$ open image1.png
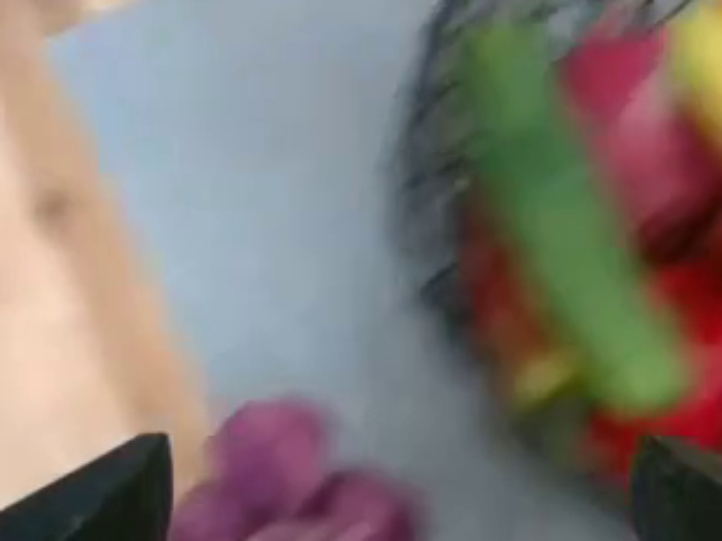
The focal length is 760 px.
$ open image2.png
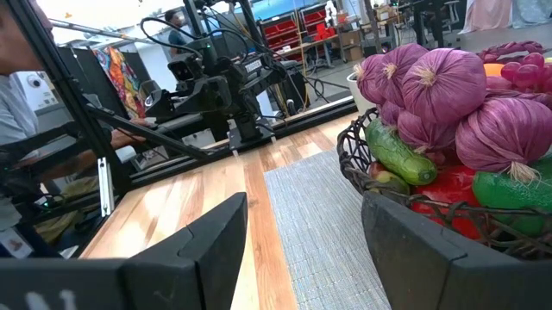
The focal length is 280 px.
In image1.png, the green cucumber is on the right.
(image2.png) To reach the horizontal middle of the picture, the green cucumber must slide left.
